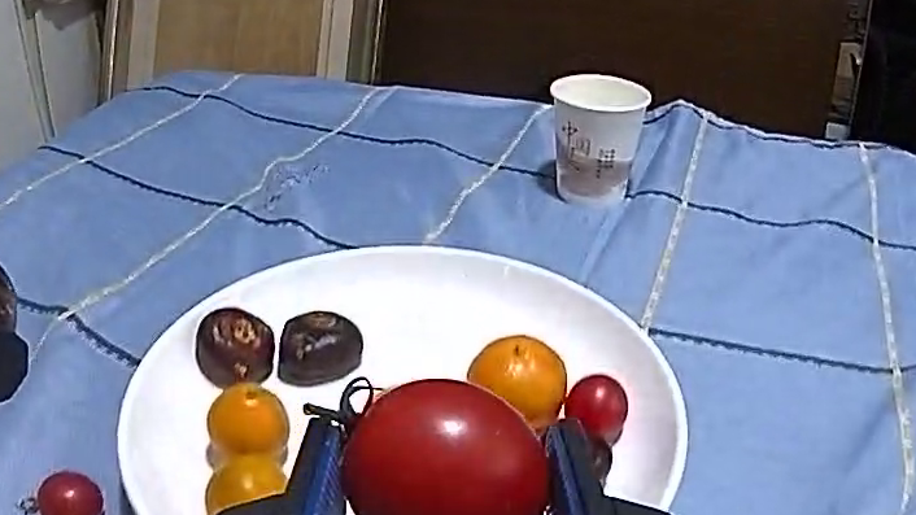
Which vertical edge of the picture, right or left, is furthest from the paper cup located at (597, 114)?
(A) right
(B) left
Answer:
(B)
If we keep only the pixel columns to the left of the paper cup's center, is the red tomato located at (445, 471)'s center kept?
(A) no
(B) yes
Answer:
(B)
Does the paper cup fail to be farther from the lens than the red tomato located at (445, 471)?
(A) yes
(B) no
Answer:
(B)
